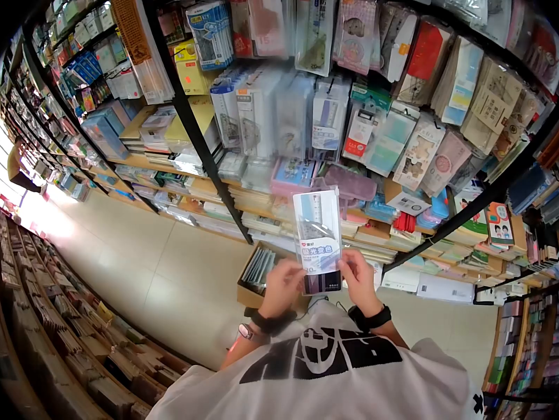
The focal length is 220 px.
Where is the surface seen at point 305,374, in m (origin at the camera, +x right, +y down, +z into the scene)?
(0.030, 0.199, 0.204)

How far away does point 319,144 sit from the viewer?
0.583 m

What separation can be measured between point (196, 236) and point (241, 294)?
2.024 feet

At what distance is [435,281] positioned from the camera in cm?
120.2

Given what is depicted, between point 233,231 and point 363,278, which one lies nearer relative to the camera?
point 363,278

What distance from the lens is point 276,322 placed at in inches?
15.42

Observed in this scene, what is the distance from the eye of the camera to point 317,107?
0.491 metres

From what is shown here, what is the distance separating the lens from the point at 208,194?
102.0 cm

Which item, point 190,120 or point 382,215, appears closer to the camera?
point 190,120

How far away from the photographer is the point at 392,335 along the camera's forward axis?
313 mm

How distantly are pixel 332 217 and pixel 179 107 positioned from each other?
0.500m

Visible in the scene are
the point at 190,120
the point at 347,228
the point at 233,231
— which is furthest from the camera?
the point at 233,231

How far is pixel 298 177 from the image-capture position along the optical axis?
712mm

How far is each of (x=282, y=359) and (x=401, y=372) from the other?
0.165 metres

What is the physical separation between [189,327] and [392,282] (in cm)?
135.4

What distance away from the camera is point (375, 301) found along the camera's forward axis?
358 millimetres

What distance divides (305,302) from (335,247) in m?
0.968

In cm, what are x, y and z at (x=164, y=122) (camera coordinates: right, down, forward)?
(-47.4, -36.5, 75.1)

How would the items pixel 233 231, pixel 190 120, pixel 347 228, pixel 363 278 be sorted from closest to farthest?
pixel 363 278 → pixel 190 120 → pixel 347 228 → pixel 233 231

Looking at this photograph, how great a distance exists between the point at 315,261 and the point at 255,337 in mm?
190

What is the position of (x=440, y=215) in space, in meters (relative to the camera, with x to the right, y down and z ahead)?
(0.548, 0.009, 0.588)

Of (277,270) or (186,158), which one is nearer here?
(277,270)

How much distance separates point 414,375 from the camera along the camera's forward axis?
0.489 ft
